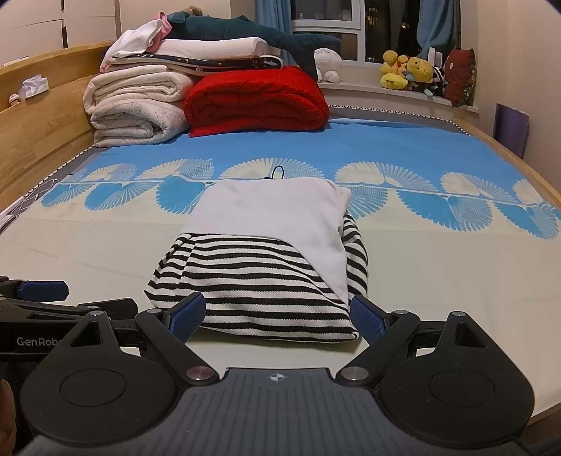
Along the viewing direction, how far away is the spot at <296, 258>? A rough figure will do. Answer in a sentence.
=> Measured from the camera, the spot at <296, 258> is 0.35 m away.
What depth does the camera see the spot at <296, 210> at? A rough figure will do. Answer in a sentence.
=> The camera depth at the spot at <296, 210> is 0.40 m.
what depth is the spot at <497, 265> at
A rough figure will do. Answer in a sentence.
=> The photo places the spot at <497, 265> at a depth of 0.38 m.
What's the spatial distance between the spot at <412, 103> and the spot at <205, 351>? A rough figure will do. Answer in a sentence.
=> The spot at <412, 103> and the spot at <205, 351> sit about 1.61 m from each other.
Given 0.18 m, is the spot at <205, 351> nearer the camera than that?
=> no
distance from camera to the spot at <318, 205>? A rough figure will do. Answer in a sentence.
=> The distance between the lens and the spot at <318, 205> is 0.40 m.
